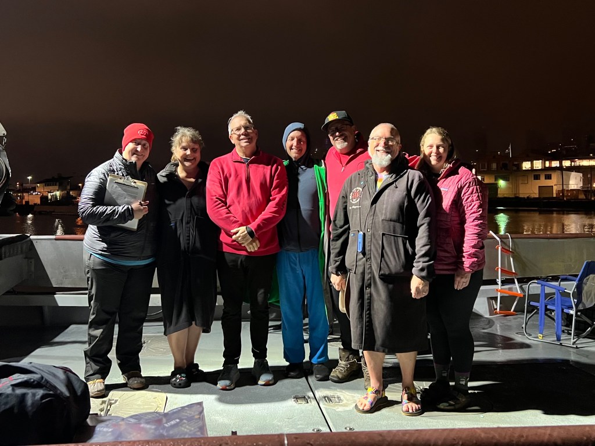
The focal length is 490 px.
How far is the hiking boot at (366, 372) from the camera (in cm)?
311.7
